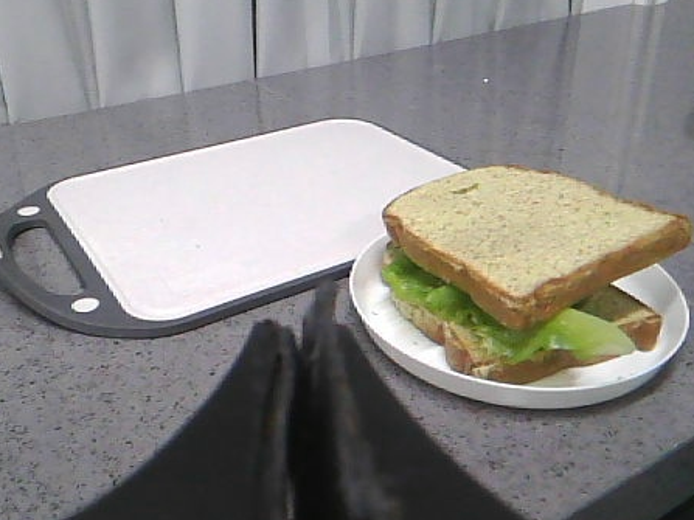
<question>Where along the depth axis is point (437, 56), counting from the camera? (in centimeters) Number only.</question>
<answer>94.2</answer>
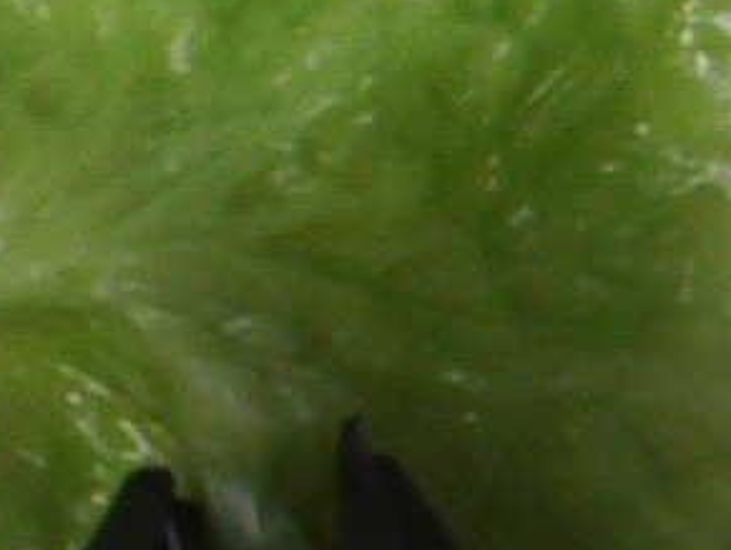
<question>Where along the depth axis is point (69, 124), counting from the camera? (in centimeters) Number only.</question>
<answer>13.0</answer>
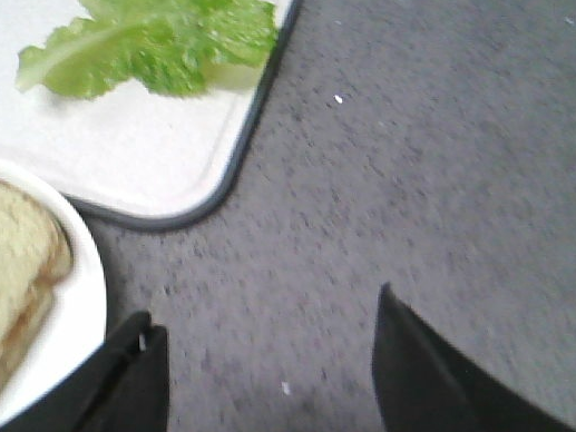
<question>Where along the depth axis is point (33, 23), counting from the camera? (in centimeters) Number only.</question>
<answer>34.8</answer>
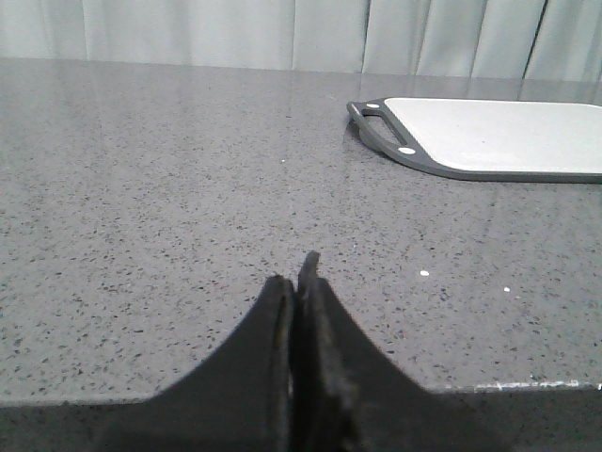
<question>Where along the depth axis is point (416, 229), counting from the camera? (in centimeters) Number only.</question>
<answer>30.4</answer>
